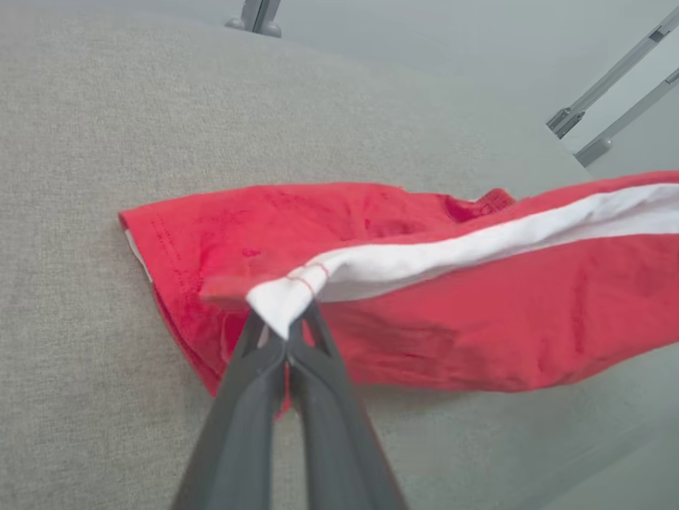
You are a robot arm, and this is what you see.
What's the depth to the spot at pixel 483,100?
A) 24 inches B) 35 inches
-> A
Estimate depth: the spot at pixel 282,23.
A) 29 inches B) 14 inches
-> A
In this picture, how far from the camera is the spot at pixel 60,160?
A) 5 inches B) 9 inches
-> B
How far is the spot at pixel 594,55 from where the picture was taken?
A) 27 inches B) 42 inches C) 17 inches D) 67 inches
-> B
